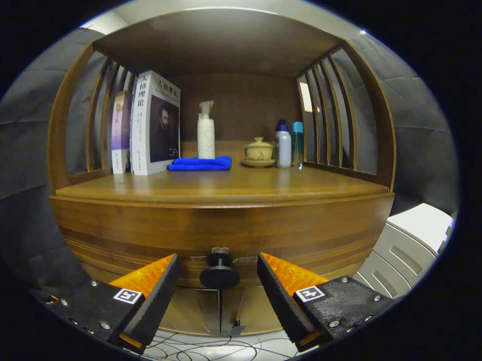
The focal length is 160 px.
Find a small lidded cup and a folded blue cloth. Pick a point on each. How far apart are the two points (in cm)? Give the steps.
Small lidded cup: at (258, 150), depth ≈ 35.0 cm
Folded blue cloth: at (201, 163), depth ≈ 33.3 cm
Offset across the image ≈ 13.1 cm
Depth offset = 35.0 − 33.3 = 1.7 cm
Straight-line distance = √(offset across the image² + depth offset²) = √(13.1² + 1.7²) = 13.2 cm
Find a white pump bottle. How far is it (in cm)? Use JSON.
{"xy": [206, 130], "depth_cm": 36.1}
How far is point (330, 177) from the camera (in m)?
0.24
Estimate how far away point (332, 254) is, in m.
0.16
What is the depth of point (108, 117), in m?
0.27
